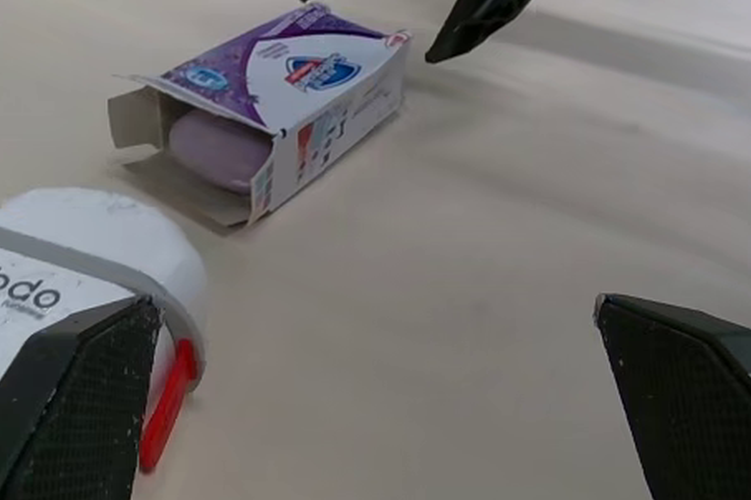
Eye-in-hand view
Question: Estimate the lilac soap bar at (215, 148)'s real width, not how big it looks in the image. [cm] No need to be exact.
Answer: 2 centimetres

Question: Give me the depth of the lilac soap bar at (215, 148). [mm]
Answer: 224 millimetres

